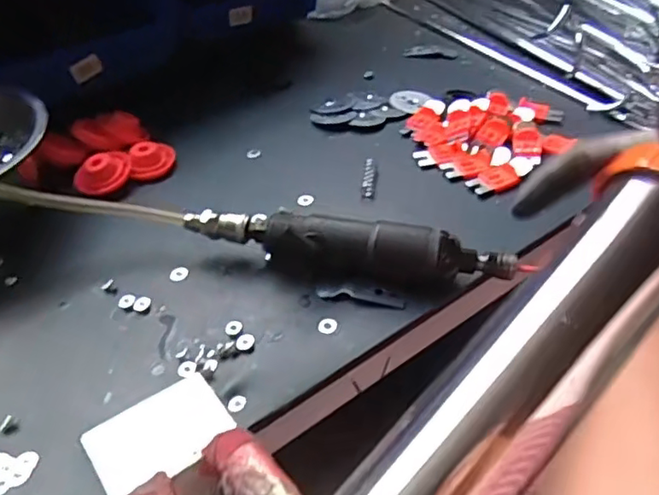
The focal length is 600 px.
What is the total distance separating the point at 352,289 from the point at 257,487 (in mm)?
167

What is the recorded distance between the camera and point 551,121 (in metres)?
0.599

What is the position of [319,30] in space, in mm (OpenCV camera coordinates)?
(-13, -282, 784)

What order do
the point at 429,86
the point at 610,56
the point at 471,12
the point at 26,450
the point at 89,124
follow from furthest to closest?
the point at 471,12 > the point at 429,86 > the point at 610,56 > the point at 89,124 > the point at 26,450

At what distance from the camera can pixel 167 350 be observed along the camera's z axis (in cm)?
39.6

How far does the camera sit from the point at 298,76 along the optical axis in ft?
2.262

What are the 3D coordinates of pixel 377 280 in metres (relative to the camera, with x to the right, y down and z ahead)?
(0.034, 0.023, 0.430)

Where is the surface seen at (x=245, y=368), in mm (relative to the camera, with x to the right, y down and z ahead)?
(-54, 77, 385)

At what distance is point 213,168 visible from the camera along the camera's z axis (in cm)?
56.2

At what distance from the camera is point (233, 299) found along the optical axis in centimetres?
43.2

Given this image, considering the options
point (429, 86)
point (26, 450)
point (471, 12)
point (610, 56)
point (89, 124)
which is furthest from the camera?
point (471, 12)

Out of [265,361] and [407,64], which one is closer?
[265,361]

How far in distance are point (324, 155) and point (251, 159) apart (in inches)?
2.76

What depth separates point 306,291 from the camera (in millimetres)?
433

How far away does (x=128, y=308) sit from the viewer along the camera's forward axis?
0.421 m

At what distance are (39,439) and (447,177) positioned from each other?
37.5 cm

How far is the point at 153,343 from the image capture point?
0.401 meters

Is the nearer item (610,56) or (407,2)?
(610,56)

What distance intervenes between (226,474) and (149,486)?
37 mm

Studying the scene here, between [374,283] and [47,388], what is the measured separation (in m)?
0.223

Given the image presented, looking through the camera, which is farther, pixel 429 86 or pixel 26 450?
pixel 429 86

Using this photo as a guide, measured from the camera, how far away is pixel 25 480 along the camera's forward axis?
0.327 meters

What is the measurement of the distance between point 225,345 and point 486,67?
47.8 centimetres
